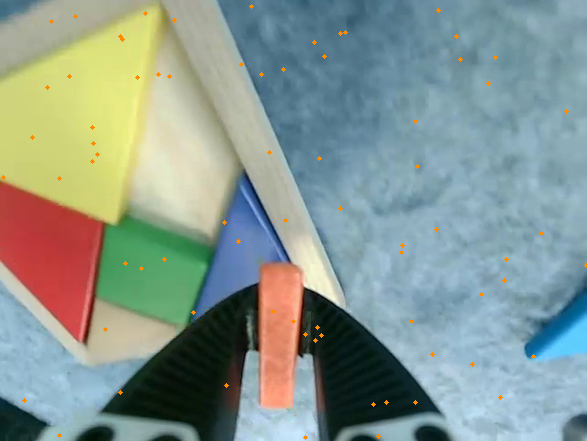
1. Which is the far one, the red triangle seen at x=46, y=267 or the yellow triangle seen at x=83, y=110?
The red triangle
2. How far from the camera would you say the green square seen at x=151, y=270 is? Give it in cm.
About 14.4 cm
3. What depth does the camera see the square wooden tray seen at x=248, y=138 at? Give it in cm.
About 11.5 cm
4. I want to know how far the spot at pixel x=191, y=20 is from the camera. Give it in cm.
About 10.0 cm
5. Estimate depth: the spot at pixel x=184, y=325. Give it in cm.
About 15.9 cm
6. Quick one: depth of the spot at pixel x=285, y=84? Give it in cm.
About 11.4 cm
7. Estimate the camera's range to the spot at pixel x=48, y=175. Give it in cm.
About 12.7 cm
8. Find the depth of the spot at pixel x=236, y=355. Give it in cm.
About 9.9 cm
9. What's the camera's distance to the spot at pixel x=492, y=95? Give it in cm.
About 11.1 cm
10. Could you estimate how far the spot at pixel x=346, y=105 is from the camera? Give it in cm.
About 11.6 cm
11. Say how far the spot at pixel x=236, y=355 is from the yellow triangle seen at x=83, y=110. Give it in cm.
About 7.8 cm
